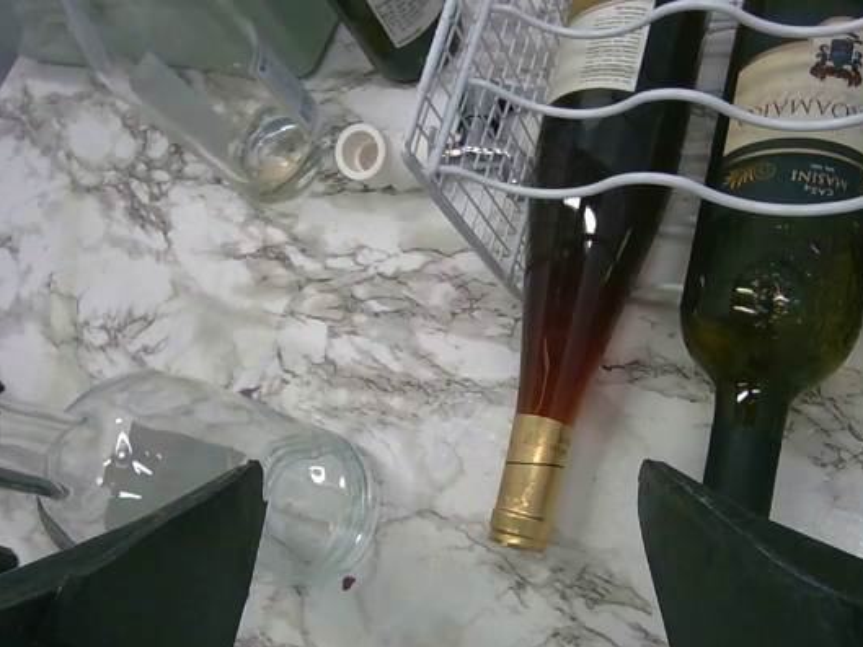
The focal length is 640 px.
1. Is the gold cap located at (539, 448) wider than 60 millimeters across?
no
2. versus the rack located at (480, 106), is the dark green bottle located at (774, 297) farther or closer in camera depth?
closer
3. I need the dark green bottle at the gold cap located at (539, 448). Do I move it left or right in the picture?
left
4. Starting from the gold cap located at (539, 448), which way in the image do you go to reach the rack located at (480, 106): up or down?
up
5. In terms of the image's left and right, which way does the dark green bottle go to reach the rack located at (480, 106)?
left
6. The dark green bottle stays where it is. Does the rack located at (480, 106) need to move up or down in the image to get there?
down
